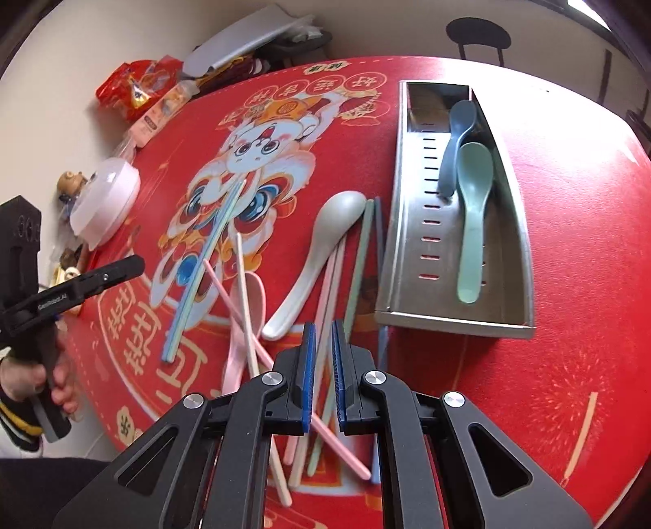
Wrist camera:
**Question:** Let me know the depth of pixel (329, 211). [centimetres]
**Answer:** 20.9

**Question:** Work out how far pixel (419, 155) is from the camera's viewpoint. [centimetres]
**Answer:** 22.3

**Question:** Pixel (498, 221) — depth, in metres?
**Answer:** 0.169

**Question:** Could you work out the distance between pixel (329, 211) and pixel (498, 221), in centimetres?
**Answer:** 14.7

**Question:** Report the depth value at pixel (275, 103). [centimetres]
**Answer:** 37.4

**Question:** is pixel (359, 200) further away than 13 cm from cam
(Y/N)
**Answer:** Y

